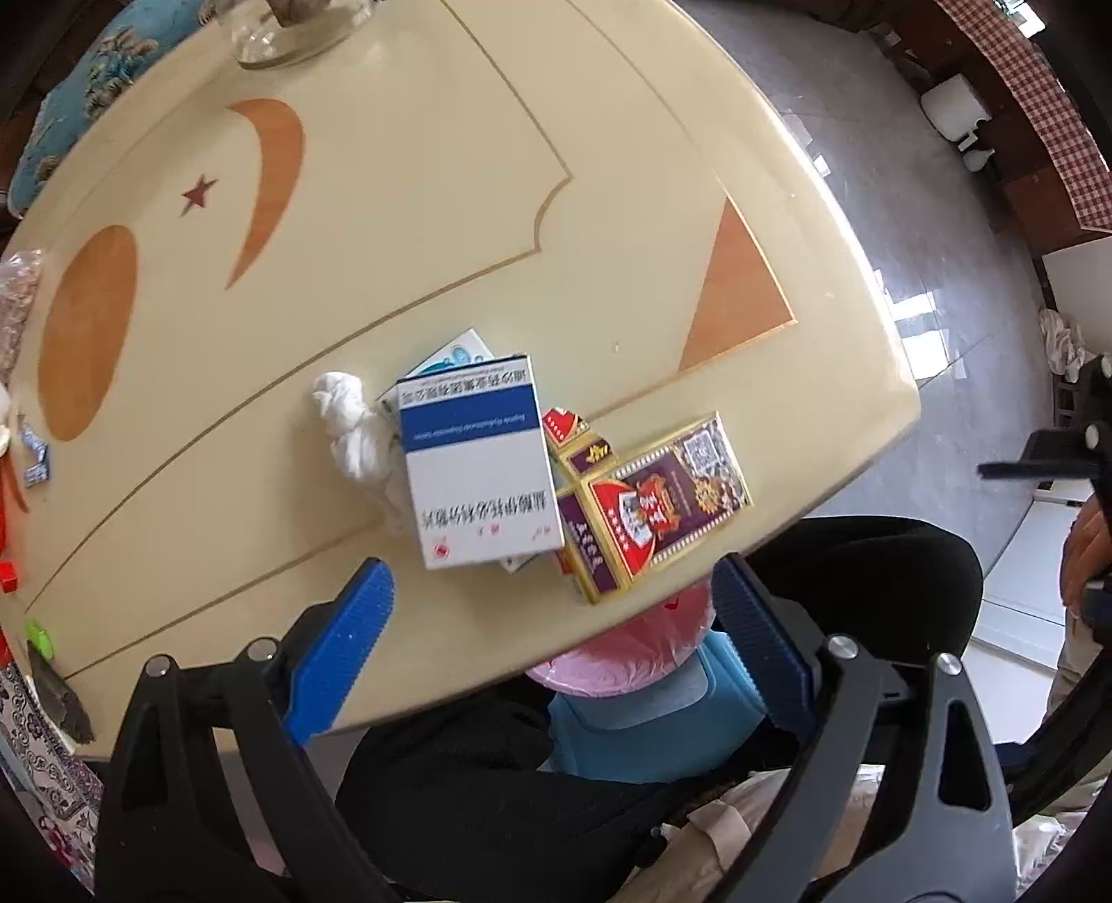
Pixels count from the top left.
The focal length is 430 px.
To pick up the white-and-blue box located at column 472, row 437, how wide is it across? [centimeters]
5.9 cm.
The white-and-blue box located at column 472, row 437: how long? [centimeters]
8.4 cm.
